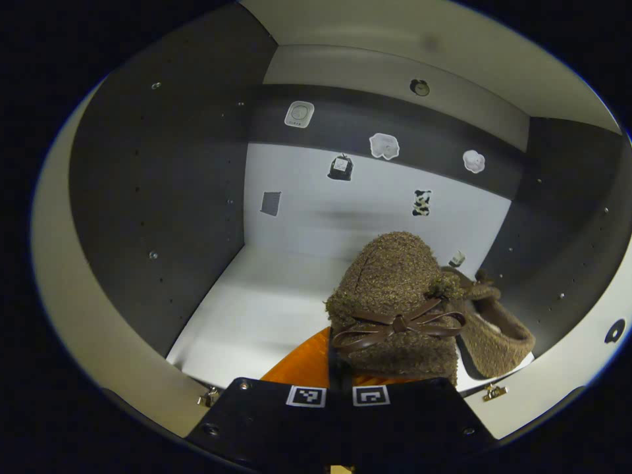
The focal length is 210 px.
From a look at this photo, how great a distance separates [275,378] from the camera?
8.0cm

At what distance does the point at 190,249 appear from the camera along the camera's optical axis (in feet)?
0.686

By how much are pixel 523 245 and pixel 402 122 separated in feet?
1.061

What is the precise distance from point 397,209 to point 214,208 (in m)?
0.268

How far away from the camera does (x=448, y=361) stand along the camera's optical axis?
0.076 m

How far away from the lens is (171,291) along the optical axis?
17.7cm

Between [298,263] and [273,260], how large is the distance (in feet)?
0.138

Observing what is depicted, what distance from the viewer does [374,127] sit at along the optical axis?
257 millimetres

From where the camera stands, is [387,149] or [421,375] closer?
[421,375]

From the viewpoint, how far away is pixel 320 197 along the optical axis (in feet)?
1.053

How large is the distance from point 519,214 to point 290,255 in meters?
0.437

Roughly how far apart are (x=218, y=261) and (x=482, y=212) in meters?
0.447

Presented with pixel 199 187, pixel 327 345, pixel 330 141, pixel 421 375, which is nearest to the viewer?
pixel 421 375

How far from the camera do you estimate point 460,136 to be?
23.4cm

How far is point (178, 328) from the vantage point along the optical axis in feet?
0.603

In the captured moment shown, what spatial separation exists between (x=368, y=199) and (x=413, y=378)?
0.932 feet

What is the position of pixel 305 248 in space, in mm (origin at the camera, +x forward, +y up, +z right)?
(369, -23, -18)

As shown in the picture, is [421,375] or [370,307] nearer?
[421,375]

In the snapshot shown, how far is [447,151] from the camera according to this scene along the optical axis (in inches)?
9.91

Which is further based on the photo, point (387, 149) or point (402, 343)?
point (387, 149)

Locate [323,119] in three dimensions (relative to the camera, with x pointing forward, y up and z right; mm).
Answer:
(260, 192, 5)

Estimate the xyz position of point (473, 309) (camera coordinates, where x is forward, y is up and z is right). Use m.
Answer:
(0.201, -0.108, 0.200)

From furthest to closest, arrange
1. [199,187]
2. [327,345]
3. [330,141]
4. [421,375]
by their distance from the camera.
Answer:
1. [330,141]
2. [199,187]
3. [327,345]
4. [421,375]
